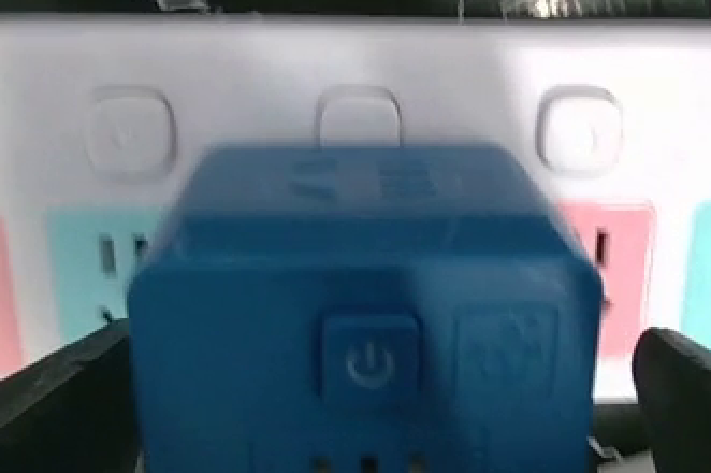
The blue cube adapter at (372, 385) stays where it is. Does the strip at (364, 72) need to move up or down in the image to get there? down
The blue cube adapter at (372, 385) is staying where it is; to get the strip at (364, 72) there, must it go farther from the camera or closer to it? closer
